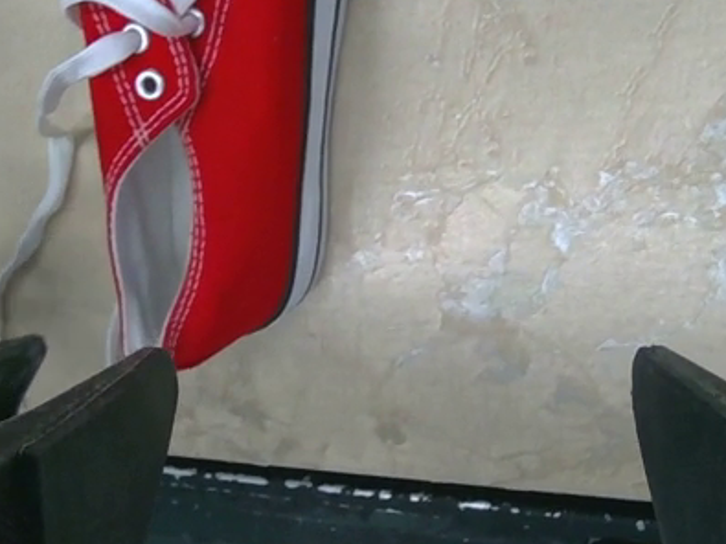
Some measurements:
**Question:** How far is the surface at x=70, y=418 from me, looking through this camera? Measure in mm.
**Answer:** 108

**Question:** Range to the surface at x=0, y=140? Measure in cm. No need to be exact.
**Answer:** 36

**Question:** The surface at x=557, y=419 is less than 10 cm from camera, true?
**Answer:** No.

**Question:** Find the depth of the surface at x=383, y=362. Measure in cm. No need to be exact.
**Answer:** 33

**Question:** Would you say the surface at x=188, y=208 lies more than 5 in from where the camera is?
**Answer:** Yes.

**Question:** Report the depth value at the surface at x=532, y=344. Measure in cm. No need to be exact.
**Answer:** 30

